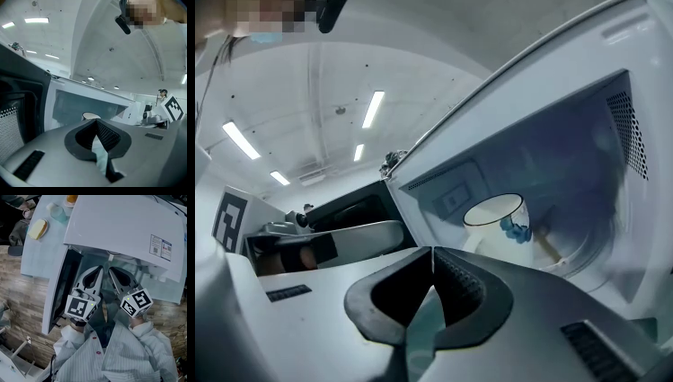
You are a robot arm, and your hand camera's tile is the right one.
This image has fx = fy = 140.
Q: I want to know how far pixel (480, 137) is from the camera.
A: 0.086 m
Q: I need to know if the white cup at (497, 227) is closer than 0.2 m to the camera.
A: Yes
